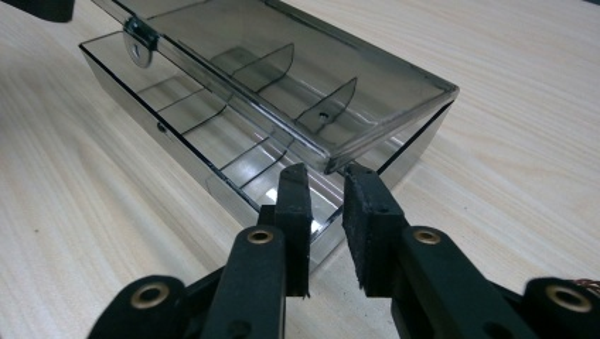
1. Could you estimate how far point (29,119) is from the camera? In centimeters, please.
Around 20.3 centimeters.
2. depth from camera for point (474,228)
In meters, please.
Around 0.166 meters.
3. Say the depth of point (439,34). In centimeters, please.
Around 30.4 centimeters.
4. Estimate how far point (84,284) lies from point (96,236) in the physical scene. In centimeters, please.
Around 2.4 centimeters.
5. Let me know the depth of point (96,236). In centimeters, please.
Around 15.3 centimeters.
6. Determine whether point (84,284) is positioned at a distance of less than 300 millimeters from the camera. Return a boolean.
True
